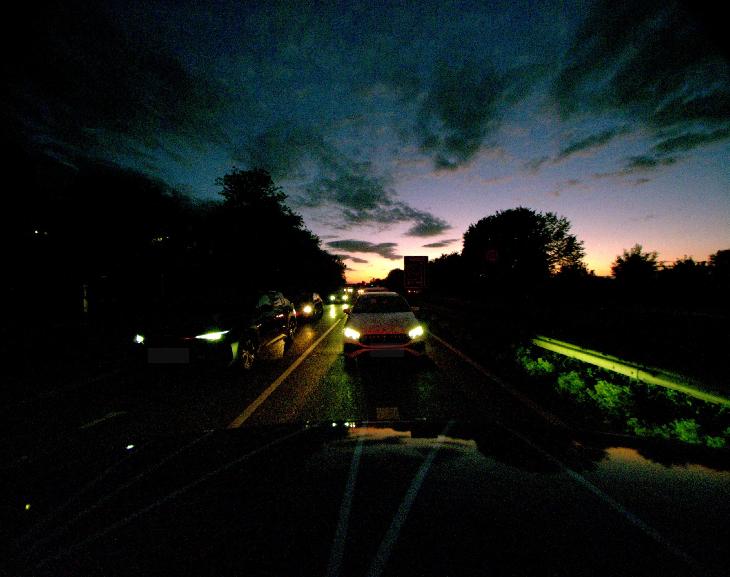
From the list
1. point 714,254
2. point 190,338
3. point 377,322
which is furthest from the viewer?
point 714,254

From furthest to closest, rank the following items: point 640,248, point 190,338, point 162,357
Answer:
point 640,248 > point 190,338 > point 162,357

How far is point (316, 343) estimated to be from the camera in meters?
8.11

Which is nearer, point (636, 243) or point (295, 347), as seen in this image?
point (295, 347)

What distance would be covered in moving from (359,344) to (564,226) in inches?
1336

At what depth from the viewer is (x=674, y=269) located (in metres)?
48.3

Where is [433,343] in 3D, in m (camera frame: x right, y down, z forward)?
(1.99, 1.54, 7.63)

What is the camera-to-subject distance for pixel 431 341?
7.91 meters

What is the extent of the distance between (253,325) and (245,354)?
0.64 m

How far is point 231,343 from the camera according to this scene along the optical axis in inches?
182

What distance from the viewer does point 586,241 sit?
2774 cm

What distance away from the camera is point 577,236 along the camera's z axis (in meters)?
30.1

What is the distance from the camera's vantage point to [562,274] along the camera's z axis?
2870 cm

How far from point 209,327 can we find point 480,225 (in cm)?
3912

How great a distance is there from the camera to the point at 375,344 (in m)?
4.87

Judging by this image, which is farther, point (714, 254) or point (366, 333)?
point (714, 254)

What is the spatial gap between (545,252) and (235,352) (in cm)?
3266

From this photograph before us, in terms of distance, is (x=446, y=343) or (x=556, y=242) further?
(x=556, y=242)

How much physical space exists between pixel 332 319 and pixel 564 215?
2991cm

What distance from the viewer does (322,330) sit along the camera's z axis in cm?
1046

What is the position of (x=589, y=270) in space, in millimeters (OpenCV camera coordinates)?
(53034, -4873, 60964)

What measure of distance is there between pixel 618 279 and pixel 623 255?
10.4ft

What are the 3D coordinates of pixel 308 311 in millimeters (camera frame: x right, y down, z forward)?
(-2877, 998, 12751)
